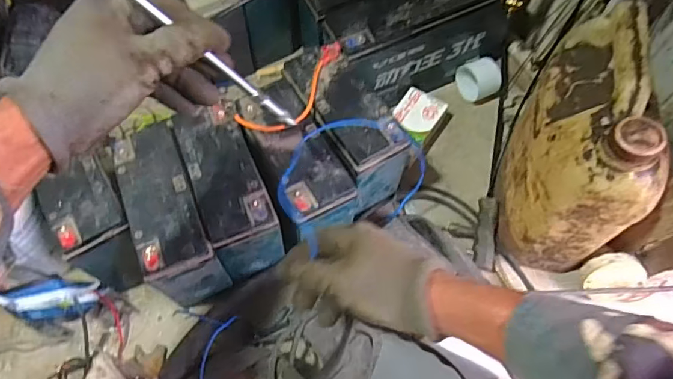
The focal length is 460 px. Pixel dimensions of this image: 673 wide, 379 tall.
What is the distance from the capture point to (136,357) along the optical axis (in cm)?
57.4

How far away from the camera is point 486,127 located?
0.731m

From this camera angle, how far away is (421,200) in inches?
26.97

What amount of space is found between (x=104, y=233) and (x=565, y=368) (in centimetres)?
43.4

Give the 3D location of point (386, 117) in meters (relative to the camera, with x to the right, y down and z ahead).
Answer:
(0.056, -0.084, 0.546)

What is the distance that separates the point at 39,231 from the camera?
53.4 centimetres

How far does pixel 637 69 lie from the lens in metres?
0.444

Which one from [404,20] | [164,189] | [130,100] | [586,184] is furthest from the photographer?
[404,20]

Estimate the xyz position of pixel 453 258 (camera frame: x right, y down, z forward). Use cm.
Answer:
(14.4, 8.6, 59.8)

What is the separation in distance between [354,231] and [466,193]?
1.090 feet

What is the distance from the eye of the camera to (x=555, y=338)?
290 mm

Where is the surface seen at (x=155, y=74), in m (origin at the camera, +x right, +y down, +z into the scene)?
(-0.116, -0.073, 0.285)

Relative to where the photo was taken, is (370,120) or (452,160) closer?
(370,120)

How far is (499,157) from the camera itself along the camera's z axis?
69.3 centimetres

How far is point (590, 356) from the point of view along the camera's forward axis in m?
0.276

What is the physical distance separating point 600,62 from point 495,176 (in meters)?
0.210

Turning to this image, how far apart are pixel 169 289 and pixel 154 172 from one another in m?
0.134

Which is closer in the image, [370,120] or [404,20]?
[370,120]

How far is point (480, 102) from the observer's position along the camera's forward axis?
746 millimetres

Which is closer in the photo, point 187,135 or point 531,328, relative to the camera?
point 531,328

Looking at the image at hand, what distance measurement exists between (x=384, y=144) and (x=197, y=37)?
277mm

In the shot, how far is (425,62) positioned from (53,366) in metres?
0.651

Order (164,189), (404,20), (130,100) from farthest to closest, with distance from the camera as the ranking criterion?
(404,20) → (164,189) → (130,100)
